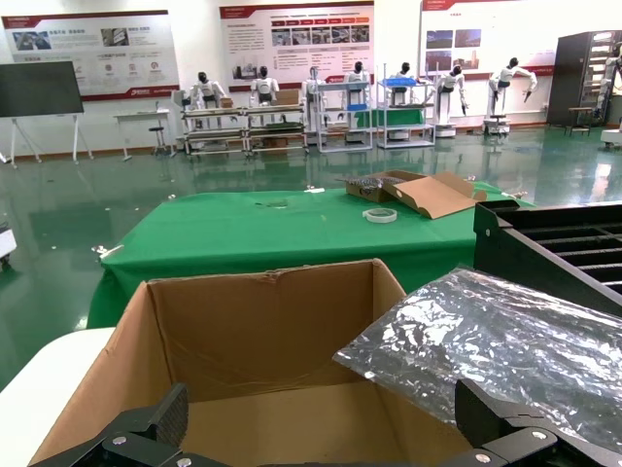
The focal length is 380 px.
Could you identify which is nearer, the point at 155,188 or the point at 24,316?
the point at 24,316

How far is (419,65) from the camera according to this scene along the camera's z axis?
22.855 feet

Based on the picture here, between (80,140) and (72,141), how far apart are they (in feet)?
0.546

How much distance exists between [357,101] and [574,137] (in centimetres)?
347.8

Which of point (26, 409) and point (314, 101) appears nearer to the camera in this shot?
point (26, 409)

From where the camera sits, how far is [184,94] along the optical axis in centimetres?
648.9

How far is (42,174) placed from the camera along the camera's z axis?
564.6 cm

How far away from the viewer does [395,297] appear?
0.343 metres

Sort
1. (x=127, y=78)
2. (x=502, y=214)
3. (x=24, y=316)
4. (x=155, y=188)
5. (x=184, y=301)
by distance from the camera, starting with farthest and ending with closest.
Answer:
(x=127, y=78) → (x=155, y=188) → (x=24, y=316) → (x=502, y=214) → (x=184, y=301)

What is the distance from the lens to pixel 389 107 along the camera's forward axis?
20.276ft

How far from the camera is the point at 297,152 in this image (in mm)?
6433

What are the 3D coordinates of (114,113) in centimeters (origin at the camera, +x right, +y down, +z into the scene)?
(-335.4, -204.0, 653.5)

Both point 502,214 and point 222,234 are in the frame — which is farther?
point 222,234

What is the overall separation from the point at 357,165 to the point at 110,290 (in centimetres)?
464.1

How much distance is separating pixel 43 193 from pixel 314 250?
5075 millimetres

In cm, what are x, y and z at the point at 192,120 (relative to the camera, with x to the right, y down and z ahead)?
(-196.2, -189.1, 646.2)

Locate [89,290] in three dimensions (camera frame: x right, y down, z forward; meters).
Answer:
(-1.399, 0.376, 2.423)

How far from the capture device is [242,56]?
6839 millimetres

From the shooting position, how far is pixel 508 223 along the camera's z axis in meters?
0.530

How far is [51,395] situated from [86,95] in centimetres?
732.4

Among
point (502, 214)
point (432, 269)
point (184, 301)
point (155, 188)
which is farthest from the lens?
point (155, 188)

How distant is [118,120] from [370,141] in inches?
171.01

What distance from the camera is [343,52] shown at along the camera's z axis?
273.46 inches
